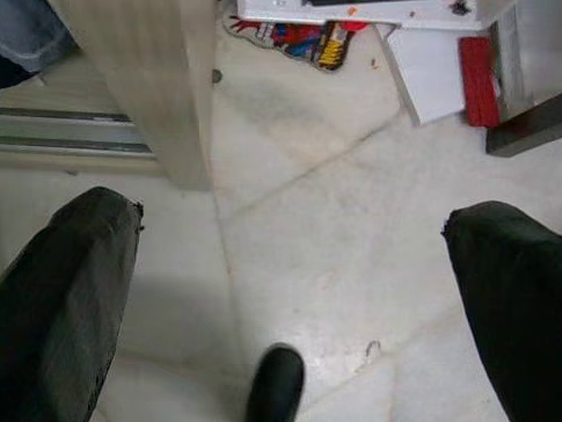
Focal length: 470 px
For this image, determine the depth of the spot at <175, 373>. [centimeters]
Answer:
64.5 cm
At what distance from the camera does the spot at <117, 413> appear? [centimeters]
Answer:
63.1 cm
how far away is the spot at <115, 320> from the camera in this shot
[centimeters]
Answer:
8.9 cm
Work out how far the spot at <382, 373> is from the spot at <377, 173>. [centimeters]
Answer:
29.0 cm
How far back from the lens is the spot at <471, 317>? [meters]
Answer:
0.097 m
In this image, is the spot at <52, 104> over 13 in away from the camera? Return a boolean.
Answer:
True
